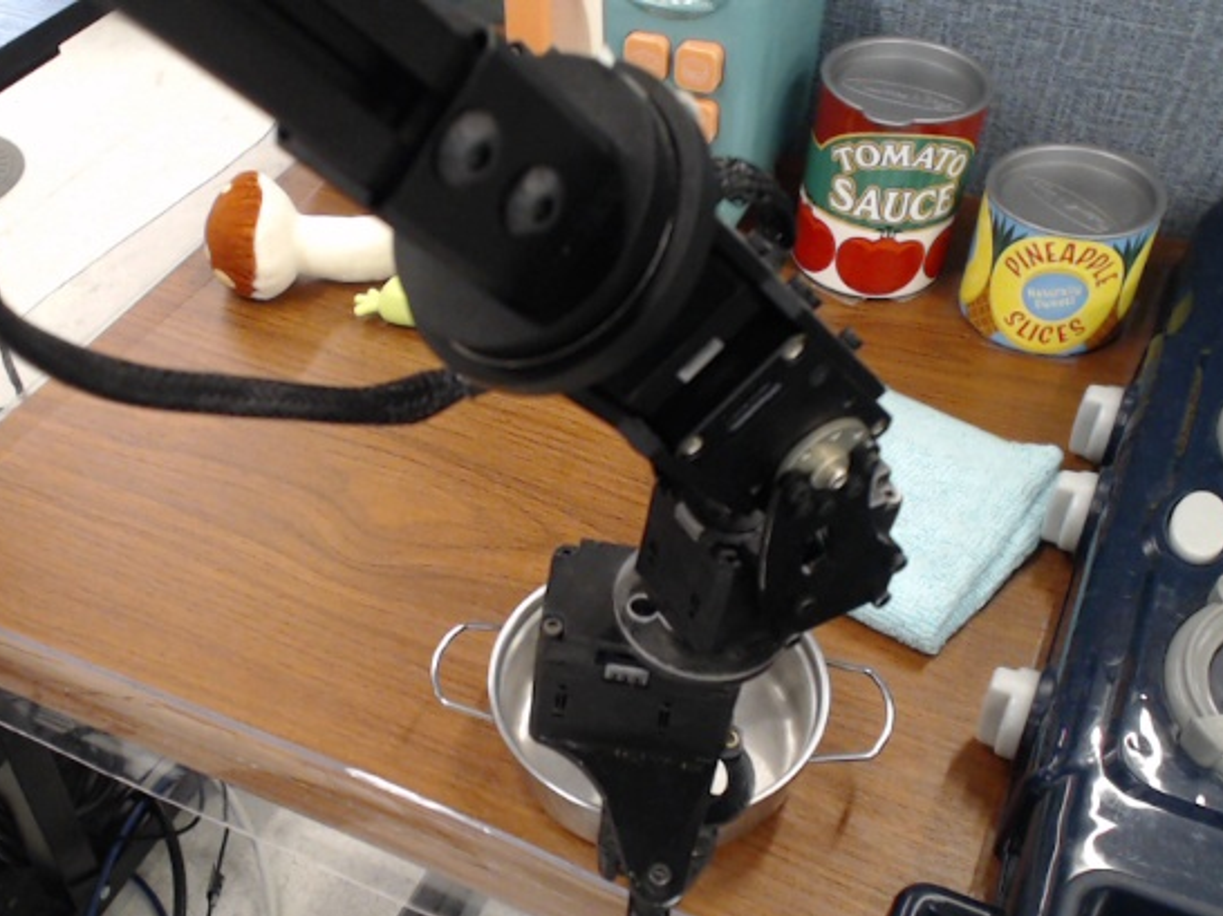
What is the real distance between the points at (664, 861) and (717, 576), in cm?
7.7
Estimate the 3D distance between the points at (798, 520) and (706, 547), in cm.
2.7
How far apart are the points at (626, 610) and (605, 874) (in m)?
0.090
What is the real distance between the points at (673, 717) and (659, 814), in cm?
2.3
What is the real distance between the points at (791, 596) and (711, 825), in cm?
8.6
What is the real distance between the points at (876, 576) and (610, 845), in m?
0.100
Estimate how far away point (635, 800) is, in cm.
32.0
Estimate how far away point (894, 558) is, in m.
0.287
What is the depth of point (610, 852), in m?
0.341
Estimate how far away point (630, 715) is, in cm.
31.7
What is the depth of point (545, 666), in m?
0.306
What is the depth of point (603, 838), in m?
0.336
